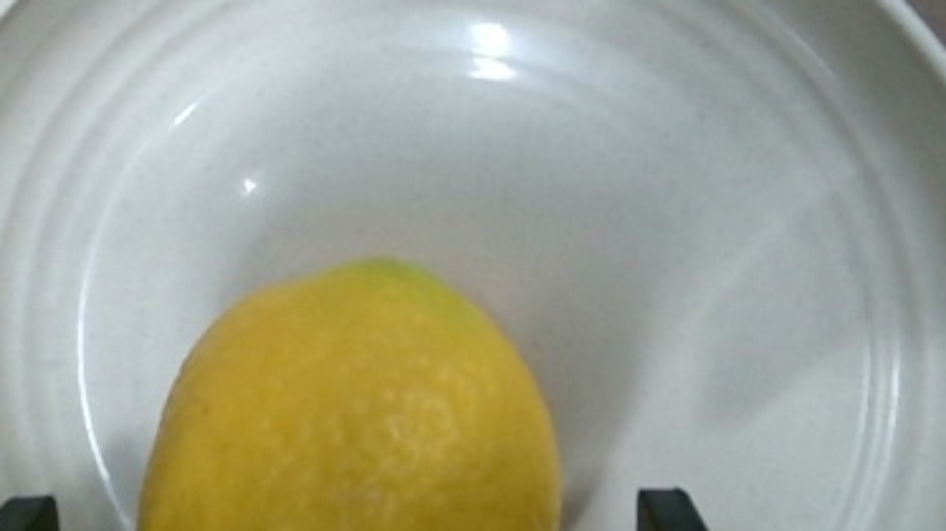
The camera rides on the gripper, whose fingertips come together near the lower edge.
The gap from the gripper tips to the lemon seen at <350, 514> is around 3.7 cm.
